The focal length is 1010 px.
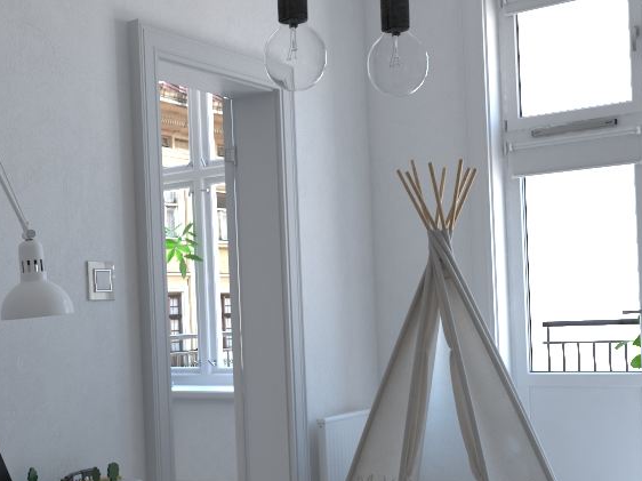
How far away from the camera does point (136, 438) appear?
3.41 m

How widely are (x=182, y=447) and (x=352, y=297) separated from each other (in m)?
1.49

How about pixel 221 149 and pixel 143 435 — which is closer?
pixel 143 435

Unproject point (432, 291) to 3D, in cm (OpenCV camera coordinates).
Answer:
(43, 20, 392)

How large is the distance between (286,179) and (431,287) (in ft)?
2.52

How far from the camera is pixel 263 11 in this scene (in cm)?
425

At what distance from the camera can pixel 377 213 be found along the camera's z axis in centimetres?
489

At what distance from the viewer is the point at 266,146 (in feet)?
13.9

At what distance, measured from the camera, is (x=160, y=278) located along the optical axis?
11.5 ft

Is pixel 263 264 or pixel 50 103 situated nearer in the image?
pixel 50 103

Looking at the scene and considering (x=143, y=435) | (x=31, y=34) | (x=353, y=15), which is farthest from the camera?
(x=353, y=15)

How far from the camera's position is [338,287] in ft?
15.1

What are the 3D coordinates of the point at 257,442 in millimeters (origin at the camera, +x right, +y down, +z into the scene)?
(-266, 852, 4216)

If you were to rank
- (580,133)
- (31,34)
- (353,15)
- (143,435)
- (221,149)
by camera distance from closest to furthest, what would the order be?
(31,34), (143,435), (580,133), (353,15), (221,149)

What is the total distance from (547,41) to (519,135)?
42 cm

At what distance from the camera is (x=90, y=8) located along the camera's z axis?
11.1ft

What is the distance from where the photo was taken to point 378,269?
4873 mm

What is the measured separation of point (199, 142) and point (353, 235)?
1537mm

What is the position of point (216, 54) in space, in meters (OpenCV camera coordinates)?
(-0.40, -0.70, 3.88)

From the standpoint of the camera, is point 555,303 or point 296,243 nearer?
point 296,243

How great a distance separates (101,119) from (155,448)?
1.13 meters

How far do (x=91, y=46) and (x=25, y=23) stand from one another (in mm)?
285

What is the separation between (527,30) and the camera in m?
4.68
